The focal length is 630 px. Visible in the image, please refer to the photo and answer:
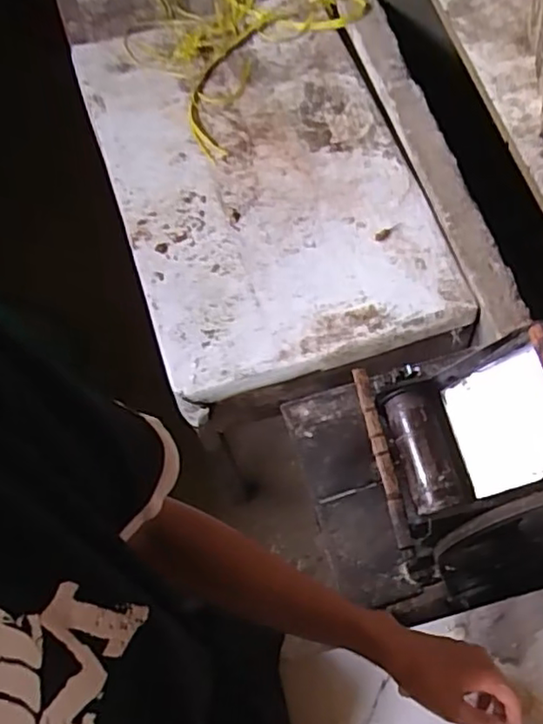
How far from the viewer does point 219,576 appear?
0.465 m

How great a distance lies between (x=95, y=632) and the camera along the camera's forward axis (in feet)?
1.059

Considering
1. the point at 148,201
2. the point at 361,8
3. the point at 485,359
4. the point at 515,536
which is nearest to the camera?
the point at 515,536

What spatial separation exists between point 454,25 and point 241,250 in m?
0.655

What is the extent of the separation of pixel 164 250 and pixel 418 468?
68.7 centimetres

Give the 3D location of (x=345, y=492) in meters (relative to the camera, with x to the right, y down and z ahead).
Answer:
(0.112, 0.197, 0.913)

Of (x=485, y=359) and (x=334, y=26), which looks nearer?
(x=485, y=359)

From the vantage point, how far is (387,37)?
4.501ft

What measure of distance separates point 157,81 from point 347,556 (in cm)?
100.4

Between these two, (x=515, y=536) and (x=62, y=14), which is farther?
(x=62, y=14)

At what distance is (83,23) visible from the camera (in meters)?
1.472

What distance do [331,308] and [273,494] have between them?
0.596 m

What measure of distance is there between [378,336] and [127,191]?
536 mm

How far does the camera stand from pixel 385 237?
3.784 ft

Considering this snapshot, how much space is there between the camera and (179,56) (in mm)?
1405

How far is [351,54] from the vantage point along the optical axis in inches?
54.09

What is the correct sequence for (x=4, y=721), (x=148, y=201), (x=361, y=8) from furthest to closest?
(x=361, y=8) → (x=148, y=201) → (x=4, y=721)

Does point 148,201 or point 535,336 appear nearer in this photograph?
point 535,336

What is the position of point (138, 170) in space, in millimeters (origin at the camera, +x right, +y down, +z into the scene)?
(-229, -332, 1276)

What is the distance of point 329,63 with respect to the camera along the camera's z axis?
1.365m

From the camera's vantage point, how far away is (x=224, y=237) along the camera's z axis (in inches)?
46.86

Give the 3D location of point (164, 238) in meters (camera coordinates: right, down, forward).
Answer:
(-0.178, -0.203, 1.201)

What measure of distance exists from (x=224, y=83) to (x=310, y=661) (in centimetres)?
114.6
